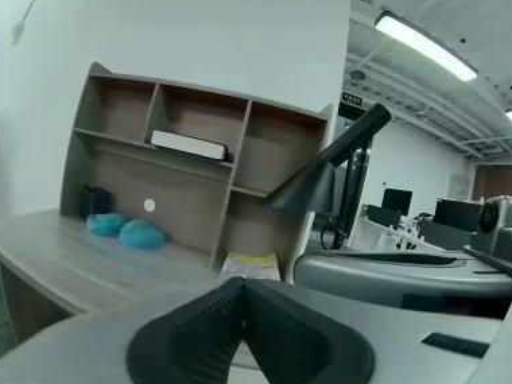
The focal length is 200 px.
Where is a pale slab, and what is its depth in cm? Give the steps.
Pixel: (187, 146)
Edges: (151, 136), (229, 155)
Span in pixels = sqrt((229 - 151)^2 + (155 - 136)^2) = 80 px
Actual span ≈ 23.2 cm
Depth = focal length * actual span / span in pixels = 200 * 23.2 / 80 = 58.0 cm
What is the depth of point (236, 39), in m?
0.729
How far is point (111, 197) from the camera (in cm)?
74.1
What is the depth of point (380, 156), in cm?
307.1
